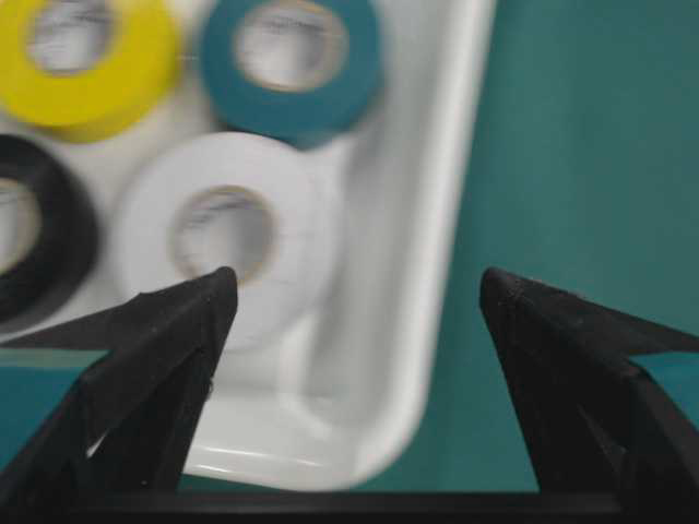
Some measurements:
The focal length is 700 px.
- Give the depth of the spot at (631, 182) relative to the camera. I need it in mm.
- 255 mm
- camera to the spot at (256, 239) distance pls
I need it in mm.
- 255 mm
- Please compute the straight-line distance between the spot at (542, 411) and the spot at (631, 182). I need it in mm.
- 151 mm
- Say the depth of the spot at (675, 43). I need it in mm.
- 266 mm
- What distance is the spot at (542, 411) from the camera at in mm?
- 133 mm
